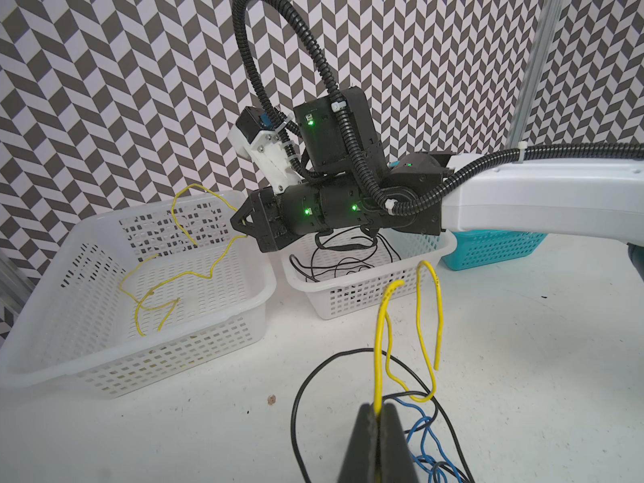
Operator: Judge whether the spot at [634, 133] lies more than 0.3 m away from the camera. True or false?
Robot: true
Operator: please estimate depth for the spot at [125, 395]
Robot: 0.391 m
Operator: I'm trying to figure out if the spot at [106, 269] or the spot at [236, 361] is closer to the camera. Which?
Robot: the spot at [236, 361]
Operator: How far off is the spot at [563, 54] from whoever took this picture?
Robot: 0.612 m
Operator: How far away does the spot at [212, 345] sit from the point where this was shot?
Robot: 0.390 m
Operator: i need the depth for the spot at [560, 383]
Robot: 0.300 m
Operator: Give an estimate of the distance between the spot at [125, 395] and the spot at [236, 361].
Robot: 0.136 m
